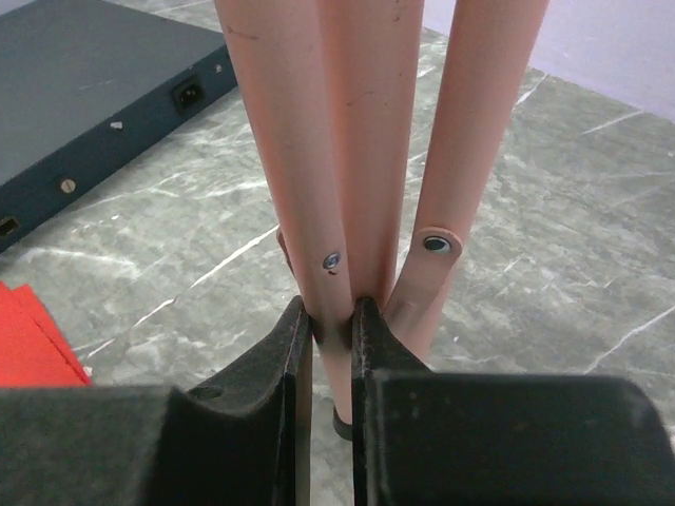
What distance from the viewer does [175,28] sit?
1.488 ft

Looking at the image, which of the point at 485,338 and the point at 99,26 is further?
the point at 99,26

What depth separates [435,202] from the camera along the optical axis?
10.6 cm

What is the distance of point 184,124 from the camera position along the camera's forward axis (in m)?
0.425

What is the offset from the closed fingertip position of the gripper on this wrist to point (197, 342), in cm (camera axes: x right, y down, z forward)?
(-8.4, 3.5, 12.7)

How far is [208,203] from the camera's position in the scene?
1.158 feet

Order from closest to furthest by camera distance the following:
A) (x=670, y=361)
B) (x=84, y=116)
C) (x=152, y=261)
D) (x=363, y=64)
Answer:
(x=363, y=64), (x=670, y=361), (x=152, y=261), (x=84, y=116)

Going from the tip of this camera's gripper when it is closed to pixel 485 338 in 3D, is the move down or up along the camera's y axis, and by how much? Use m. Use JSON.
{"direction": "down", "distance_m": 0.031}

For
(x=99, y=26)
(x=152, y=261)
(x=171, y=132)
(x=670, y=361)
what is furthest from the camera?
(x=99, y=26)

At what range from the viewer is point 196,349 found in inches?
10.75

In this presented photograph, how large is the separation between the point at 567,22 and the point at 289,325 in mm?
415

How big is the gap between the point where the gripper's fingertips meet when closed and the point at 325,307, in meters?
0.029

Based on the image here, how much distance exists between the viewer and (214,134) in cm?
41.1

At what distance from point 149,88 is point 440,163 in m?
0.357

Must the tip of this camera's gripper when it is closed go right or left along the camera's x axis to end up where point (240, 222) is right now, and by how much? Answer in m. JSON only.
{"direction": "left", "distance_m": 0.071}

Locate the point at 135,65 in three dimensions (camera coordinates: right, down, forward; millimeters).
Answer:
(-180, -167, 412)

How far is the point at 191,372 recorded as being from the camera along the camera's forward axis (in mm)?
264

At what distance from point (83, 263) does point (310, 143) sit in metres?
0.301

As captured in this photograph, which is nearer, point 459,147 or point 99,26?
point 459,147

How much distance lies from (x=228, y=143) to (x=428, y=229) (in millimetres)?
323

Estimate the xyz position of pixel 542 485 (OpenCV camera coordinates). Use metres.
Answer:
(0.013, 0.015, 0.028)

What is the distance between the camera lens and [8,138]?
0.357 meters

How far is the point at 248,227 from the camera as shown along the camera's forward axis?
333mm

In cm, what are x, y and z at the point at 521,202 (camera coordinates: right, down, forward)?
(13.2, -3.6, 32.3)

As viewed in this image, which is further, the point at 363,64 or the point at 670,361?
the point at 670,361

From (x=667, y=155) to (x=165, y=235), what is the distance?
38.4 cm

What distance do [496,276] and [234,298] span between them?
0.166 m
